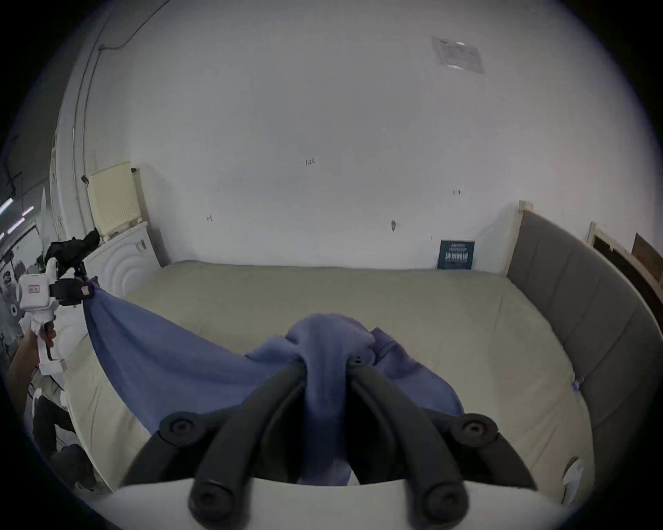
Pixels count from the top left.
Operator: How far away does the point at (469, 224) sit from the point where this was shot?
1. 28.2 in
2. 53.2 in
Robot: 1.
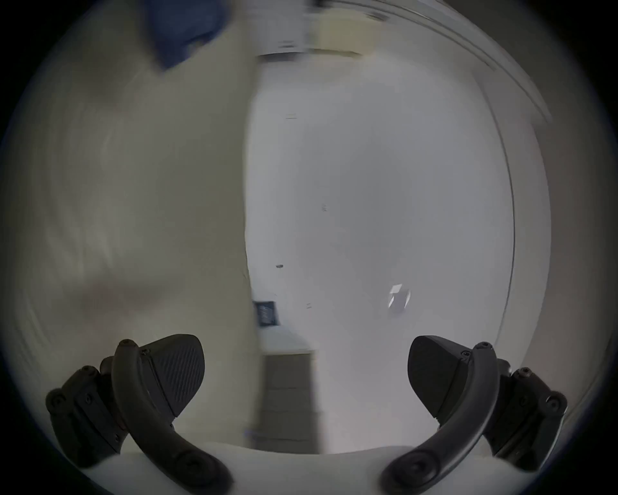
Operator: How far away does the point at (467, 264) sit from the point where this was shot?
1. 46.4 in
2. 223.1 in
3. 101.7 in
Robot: 1.
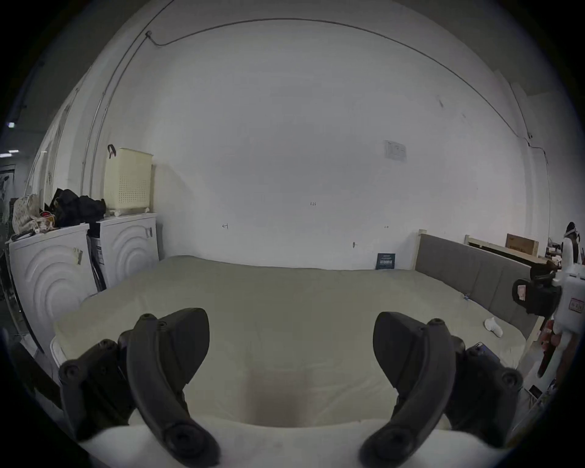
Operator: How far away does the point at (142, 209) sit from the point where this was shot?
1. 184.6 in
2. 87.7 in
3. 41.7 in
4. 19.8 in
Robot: 3.
